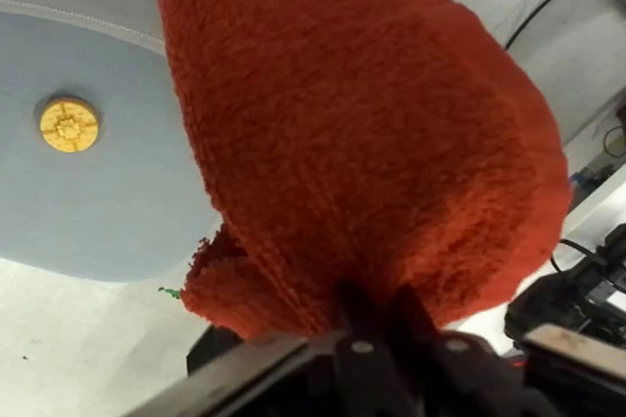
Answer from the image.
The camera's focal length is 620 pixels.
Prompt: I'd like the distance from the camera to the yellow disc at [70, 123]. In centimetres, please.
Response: 79.3

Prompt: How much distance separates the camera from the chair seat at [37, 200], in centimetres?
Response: 87.0

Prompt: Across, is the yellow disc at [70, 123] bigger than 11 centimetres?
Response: no

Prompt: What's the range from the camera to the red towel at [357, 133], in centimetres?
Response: 17.4

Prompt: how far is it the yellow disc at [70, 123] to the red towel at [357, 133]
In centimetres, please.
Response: 69.5

